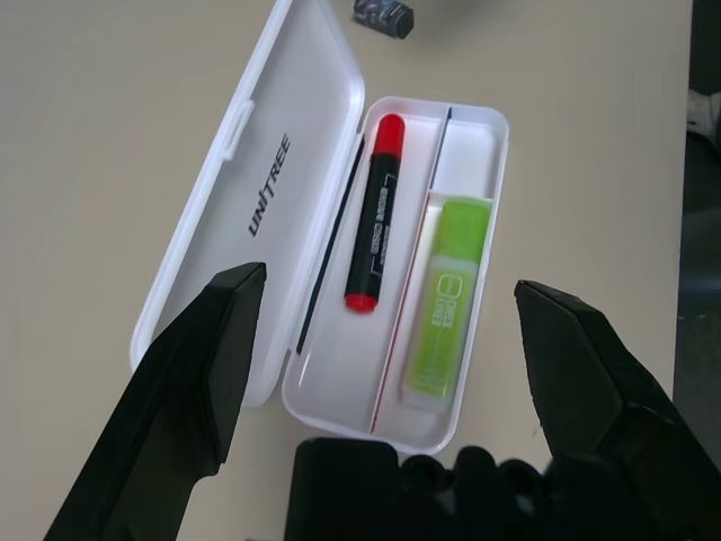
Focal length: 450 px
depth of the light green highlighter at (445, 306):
22.5 cm
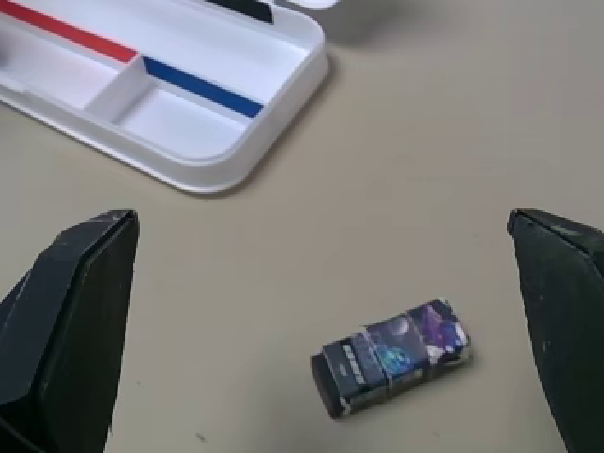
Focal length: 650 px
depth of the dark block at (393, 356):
17.5 cm
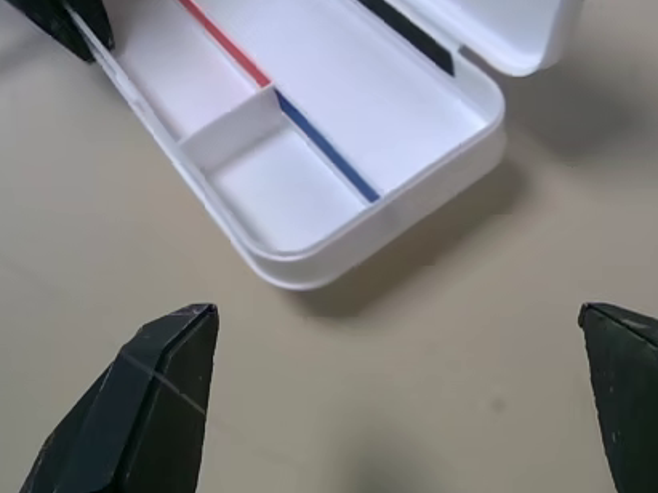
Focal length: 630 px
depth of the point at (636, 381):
9.5 cm
